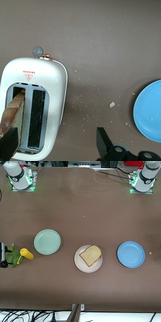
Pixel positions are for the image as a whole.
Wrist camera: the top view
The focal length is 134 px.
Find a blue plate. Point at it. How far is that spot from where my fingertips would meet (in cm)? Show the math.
Where the fingertips would meet: at (57, 130), depth ≈ 16.4 cm
Blue plate: at (156, 111), depth ≈ 41.6 cm
Forward = object depth - fingertip depth = 41.6 - 16.4 = 25.2 cm
Right of the fingertips ≈ 29.3 cm
Down from the fingertips ≈ 3.6 cm
Distance = sqrt(forward^2 + right^2 + down^2) = sqrt(25.2^2 + 29.3^2 + 3.6^2) = 38.8 cm
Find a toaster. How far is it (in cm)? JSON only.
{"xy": [52, 85], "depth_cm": 26.4}
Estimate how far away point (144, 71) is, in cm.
41.1
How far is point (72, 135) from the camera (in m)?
0.446
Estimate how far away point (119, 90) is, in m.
0.421
